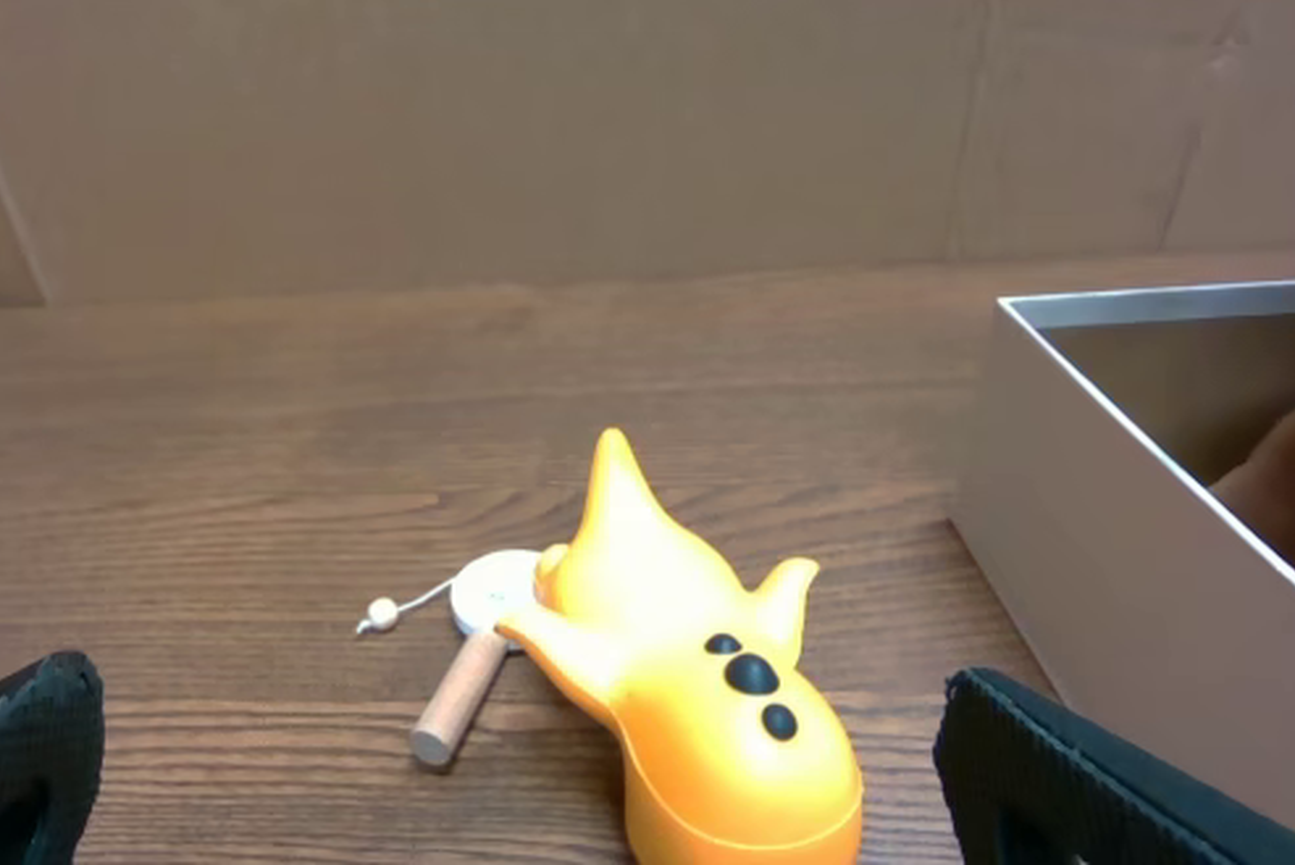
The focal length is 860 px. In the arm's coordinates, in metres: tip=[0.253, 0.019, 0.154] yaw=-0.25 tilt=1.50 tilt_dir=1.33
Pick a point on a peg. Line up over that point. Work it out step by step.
Peg: at (463, 698)
Going straight down, the gripper lands: below the picture
Gap right in the picture ≈ -0.032 m
Gap up in the picture ≈ 0.130 m
Picture right, in the arm's axes = (cos(yaw), sin(yaw)) = (cos(-0.25), sin(-0.25)) = (0.969, -0.247)
Picture up, in the arm's axes = (-sin(yaw), cos(yaw)) = (0.247, 0.969)
Move = gap right · picture right + gap up · picture up = -0.032 · (0.969, -0.247) + 0.130 · (0.247, 0.969) = (0.001, 0.134) m
Goal = tip + move = (0.253, 0.019) + (0.001, 0.134) = (0.254, 0.153) m
Distance to move = √(0.001² + 0.134²) = 0.134 m
Lined up before moving (within 0.02 m)? 0.134 ≥ 0.02, so no
